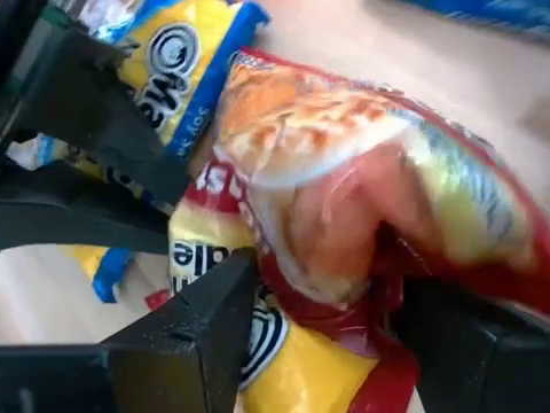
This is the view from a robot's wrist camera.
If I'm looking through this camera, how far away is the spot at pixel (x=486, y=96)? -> 0.109 meters
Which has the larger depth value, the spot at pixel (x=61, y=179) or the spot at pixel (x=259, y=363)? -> the spot at pixel (x=61, y=179)
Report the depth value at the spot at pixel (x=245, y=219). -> 0.102 meters
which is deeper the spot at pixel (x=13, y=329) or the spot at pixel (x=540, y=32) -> the spot at pixel (x=13, y=329)
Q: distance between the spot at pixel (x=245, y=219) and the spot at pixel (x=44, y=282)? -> 0.173 meters
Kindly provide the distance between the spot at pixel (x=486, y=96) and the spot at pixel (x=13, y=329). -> 0.269 meters
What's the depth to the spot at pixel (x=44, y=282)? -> 0.216 meters
